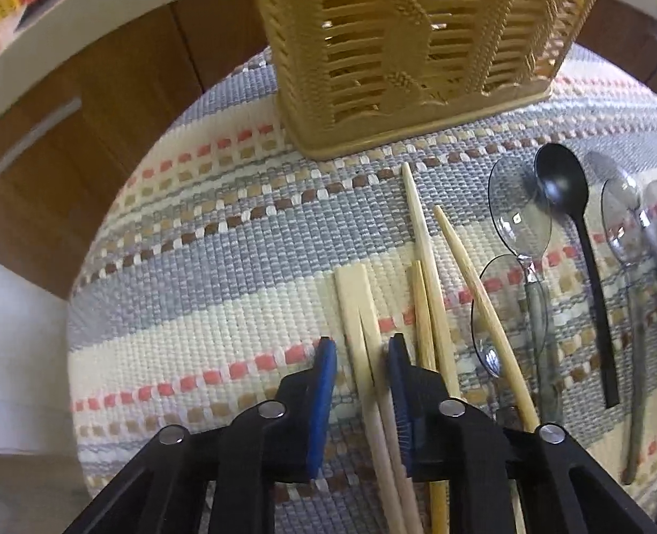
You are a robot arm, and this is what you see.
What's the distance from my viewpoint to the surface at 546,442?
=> around 0.058 m
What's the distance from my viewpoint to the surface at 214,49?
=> around 0.229 m
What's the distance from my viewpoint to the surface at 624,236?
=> around 0.133 m
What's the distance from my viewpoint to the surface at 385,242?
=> around 0.146 m
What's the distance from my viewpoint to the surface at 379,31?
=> around 0.102 m
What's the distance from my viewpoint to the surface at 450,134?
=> around 0.165 m
